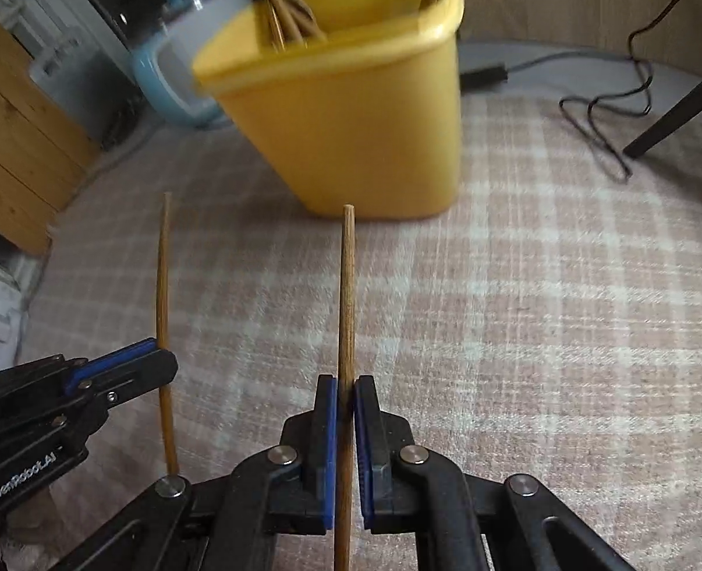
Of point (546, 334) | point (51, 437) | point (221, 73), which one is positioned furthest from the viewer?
point (546, 334)

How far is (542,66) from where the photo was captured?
28.2 centimetres

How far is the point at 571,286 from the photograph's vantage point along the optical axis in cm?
18.9

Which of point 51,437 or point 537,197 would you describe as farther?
point 537,197

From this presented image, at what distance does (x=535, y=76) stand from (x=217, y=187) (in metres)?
0.337

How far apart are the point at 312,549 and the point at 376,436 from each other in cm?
13.9

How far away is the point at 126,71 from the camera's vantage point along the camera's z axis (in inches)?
20.49

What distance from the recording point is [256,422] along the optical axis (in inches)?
8.29

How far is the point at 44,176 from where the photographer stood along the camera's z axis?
0.415m

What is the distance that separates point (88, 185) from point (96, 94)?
7.85 inches

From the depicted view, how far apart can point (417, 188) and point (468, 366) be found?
4.28 inches

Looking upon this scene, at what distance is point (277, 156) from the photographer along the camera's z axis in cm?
20.2

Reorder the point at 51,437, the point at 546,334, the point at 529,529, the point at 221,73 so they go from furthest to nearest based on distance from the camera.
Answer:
1. the point at 546,334
2. the point at 221,73
3. the point at 51,437
4. the point at 529,529

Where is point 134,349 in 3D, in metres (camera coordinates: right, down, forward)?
(-0.109, 0.032, 0.154)

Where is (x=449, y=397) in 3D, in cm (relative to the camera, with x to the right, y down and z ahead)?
(5.4, 6.1, 18.5)

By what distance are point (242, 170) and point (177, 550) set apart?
32.7cm

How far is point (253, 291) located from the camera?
0.256 m

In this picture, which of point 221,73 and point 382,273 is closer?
point 221,73

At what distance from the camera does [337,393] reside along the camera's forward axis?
119 millimetres

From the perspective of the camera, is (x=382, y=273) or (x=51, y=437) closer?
(x=51, y=437)

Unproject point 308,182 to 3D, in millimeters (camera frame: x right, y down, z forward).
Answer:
(-27, -66, 223)

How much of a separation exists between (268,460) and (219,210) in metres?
0.276

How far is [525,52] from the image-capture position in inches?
11.79
